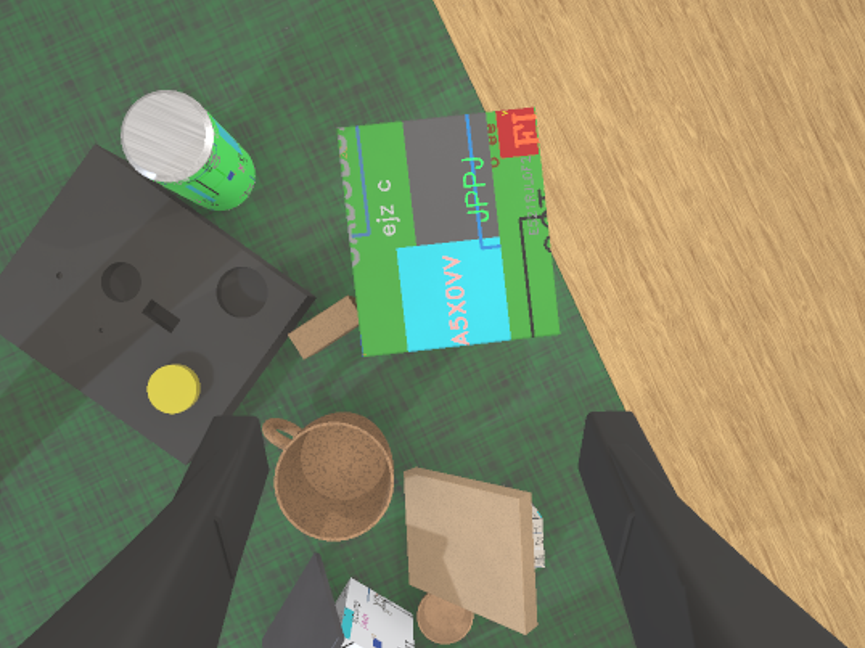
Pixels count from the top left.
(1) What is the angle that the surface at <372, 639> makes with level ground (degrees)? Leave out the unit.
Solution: 90
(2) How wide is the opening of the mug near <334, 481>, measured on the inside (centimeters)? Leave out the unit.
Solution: 9.1
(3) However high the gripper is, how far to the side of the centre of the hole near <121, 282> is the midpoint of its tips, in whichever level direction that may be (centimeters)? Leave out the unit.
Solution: 24.6
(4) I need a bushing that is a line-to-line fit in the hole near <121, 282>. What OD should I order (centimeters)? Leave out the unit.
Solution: 3.4
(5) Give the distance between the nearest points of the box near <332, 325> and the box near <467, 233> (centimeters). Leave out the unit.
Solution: 1.0
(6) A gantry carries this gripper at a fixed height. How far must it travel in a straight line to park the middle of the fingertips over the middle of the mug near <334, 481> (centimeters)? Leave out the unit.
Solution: 12.3
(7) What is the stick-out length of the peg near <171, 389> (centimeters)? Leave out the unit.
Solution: 0.9
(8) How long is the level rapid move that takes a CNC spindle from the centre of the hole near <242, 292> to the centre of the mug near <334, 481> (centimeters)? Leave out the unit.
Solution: 17.2
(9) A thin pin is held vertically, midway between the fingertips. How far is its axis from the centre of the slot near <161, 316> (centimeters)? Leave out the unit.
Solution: 20.8
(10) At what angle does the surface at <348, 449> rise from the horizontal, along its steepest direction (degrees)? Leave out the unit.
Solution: 0
